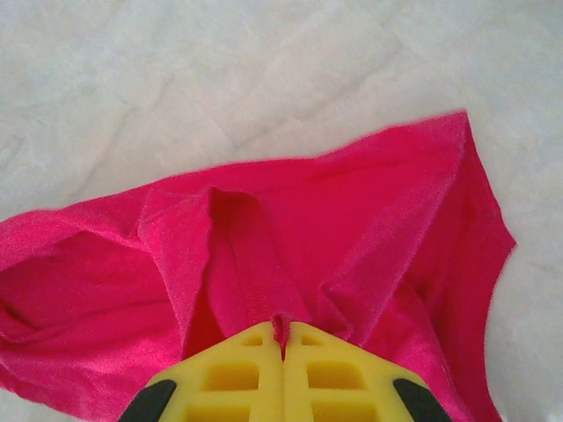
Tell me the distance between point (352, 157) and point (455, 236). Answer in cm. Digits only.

8.7

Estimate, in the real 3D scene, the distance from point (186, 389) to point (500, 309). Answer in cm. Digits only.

21.9

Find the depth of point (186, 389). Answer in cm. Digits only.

6.1

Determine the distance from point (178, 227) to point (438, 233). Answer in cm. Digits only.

18.7

